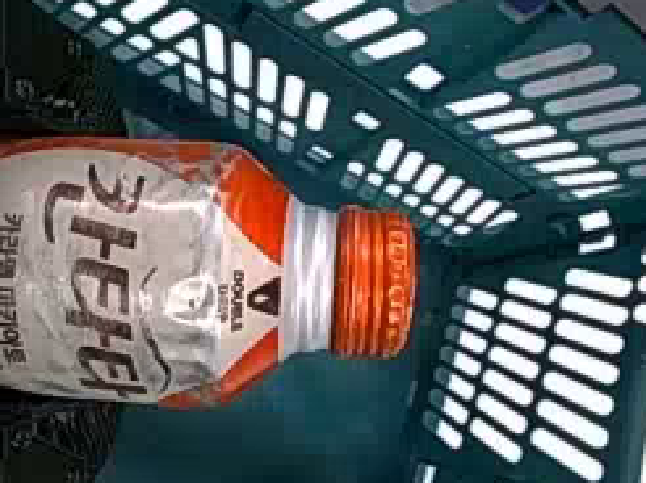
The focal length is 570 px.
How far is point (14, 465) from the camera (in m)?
0.128
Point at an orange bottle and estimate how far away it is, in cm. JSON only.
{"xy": [93, 269], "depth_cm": 12.8}
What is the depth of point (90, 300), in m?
0.127
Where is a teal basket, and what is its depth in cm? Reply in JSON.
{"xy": [418, 77], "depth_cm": 23.1}
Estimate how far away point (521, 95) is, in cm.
22.2
